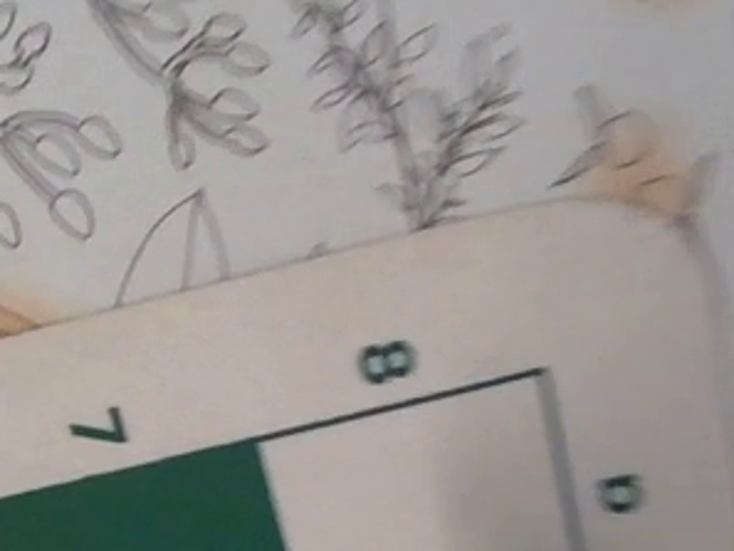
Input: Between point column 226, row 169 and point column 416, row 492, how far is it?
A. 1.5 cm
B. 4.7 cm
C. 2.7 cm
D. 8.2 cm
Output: B
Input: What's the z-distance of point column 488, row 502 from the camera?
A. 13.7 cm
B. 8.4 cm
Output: A
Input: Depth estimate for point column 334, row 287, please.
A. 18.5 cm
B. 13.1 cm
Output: B
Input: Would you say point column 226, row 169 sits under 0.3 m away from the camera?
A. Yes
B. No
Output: A
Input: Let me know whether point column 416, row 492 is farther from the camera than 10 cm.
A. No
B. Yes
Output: B
